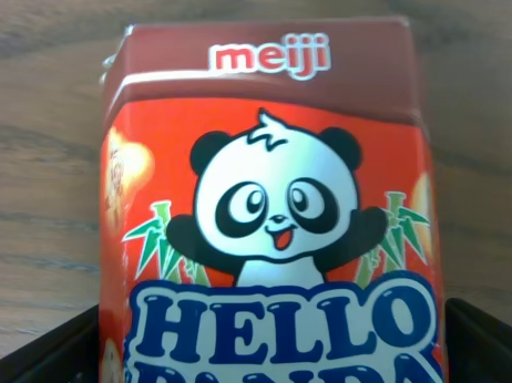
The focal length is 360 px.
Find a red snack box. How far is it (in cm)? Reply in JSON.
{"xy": [270, 300], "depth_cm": 6.3}
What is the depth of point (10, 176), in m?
0.10
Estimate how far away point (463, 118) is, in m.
0.12
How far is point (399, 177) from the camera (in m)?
0.07
